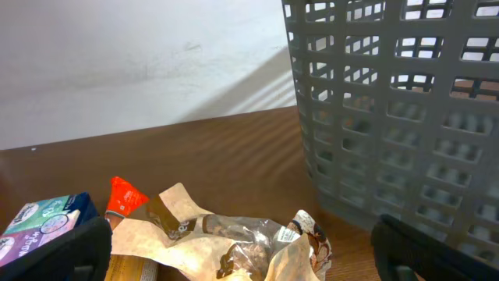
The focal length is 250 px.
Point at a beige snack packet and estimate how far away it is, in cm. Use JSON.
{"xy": [219, 247], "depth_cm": 23.1}
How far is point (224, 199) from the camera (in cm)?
36.7
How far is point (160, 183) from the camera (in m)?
0.416
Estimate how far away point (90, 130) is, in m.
0.606
